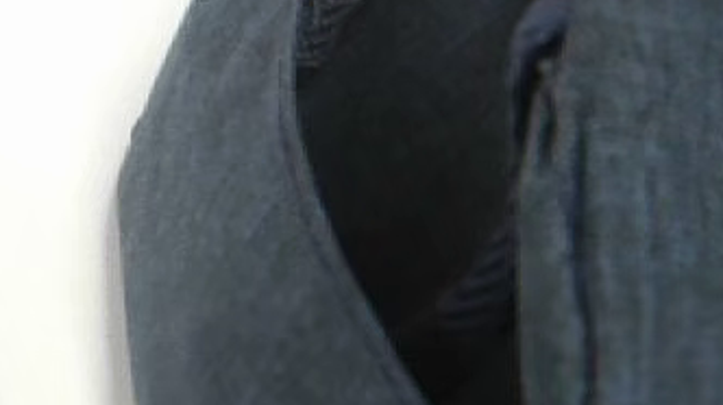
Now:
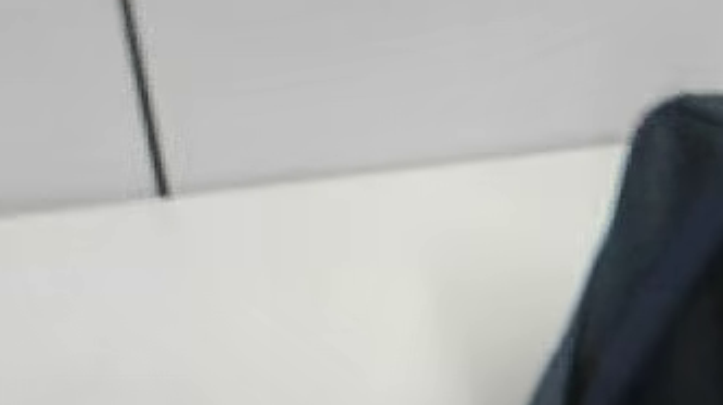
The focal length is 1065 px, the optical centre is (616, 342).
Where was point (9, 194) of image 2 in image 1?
out of view
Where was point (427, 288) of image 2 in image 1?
out of view
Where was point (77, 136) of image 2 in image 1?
out of view
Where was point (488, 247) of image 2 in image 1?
out of view
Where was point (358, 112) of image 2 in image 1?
out of view
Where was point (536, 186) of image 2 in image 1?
out of view
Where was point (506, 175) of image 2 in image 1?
out of view
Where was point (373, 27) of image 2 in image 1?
out of view
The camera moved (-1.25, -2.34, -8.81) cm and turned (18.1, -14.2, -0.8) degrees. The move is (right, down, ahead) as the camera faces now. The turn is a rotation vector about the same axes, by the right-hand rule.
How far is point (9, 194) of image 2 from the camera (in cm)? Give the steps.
Match in image 1: out of view, so can't triangulate
Depth by eye ≈ 49.7 cm
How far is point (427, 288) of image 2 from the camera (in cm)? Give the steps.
Match in image 1: out of view, so can't triangulate
Depth by eye ≈ 46.7 cm
